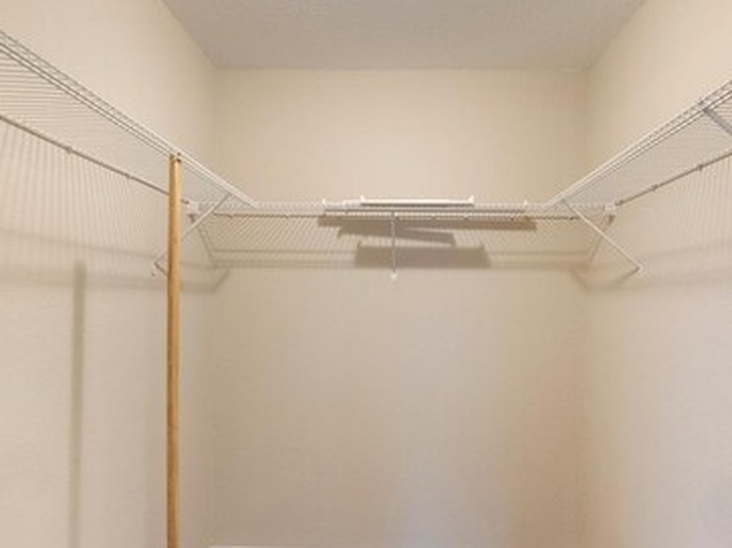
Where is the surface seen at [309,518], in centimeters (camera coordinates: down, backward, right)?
(127, -257, -28)

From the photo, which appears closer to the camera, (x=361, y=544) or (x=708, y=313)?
(x=708, y=313)

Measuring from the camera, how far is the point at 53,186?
146 cm

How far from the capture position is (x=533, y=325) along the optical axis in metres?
2.56

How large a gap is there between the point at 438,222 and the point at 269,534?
182 cm

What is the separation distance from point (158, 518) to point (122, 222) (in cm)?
115

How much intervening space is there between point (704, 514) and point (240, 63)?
273 cm

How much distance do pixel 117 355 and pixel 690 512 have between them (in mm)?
1955

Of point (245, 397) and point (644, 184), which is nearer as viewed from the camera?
point (644, 184)

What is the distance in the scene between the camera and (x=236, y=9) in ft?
7.13

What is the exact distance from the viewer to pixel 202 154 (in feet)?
8.34

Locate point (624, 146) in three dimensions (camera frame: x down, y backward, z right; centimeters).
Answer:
(-54, -216, 111)

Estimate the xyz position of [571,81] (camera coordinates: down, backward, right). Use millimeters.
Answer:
(-982, -2632, 1069)

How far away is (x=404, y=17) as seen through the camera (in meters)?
2.18

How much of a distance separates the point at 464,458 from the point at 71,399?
1.79 m

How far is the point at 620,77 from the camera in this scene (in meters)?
2.24

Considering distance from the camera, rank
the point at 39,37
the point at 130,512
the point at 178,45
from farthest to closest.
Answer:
1. the point at 178,45
2. the point at 130,512
3. the point at 39,37

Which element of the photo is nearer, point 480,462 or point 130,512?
point 130,512

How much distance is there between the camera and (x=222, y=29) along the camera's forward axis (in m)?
2.34

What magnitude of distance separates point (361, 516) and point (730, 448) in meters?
1.75

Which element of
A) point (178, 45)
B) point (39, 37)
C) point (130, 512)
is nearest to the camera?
point (39, 37)

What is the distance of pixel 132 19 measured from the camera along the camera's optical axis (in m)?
1.90

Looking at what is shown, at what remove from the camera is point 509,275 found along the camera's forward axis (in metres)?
2.57
